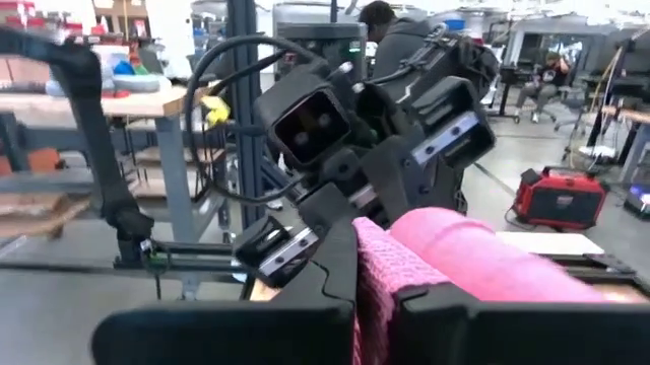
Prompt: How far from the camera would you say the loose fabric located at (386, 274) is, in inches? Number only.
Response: 2.8

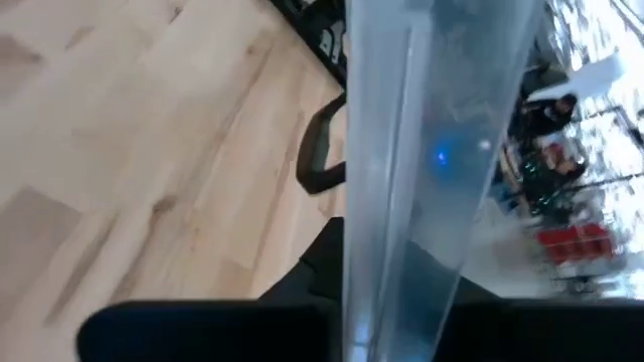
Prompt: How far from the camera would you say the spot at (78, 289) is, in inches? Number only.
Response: 9.8

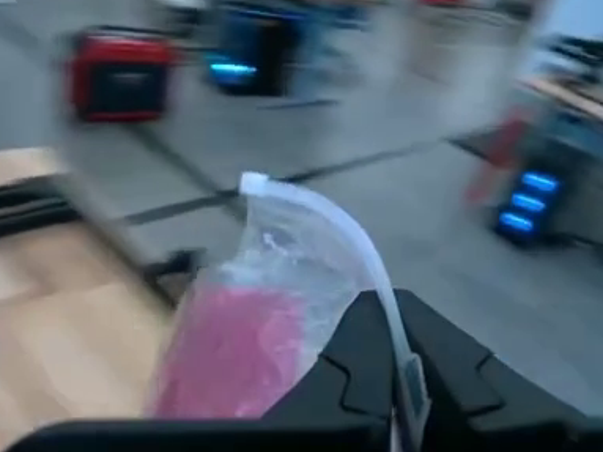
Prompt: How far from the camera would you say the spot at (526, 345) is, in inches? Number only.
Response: 74.7

